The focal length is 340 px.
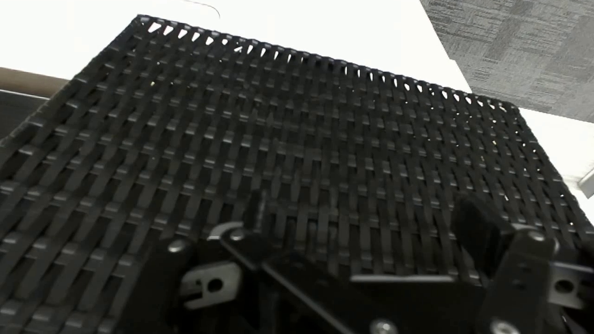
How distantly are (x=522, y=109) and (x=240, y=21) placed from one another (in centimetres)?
128.9

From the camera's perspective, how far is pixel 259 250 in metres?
0.106

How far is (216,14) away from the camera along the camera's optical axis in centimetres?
48.6

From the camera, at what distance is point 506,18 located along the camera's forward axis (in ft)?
3.650

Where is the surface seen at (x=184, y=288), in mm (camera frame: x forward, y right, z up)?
(89, -30, -32)

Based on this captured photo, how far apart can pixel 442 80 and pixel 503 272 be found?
1.393 feet

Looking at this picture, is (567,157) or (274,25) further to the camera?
(567,157)

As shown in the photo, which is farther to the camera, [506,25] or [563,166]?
[563,166]

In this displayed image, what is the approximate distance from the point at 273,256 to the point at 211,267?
0.083 feet

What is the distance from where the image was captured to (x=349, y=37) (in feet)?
1.679

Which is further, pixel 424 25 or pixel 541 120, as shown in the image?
pixel 541 120

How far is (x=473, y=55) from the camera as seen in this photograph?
1206 mm

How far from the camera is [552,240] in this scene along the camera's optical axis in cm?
11.5

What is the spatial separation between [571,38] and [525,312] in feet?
4.759

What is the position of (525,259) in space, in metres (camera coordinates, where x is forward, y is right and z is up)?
(0.097, 0.064, -0.026)

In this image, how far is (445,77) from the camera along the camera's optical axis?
1.548 feet

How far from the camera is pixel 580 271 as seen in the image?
110 mm
